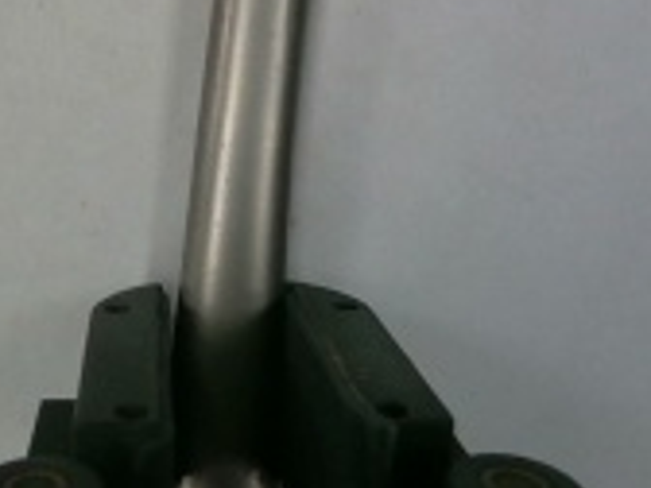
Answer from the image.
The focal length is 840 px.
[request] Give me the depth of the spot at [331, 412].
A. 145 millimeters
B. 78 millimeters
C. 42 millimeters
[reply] B
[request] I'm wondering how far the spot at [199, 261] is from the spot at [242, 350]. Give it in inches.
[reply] 0.4 inches.
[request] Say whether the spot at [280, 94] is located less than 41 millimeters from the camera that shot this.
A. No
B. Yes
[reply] A
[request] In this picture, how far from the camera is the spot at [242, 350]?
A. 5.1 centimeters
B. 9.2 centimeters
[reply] B
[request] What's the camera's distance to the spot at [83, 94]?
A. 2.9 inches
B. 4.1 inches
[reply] B
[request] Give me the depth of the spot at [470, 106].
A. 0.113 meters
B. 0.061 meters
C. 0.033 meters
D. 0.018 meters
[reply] A
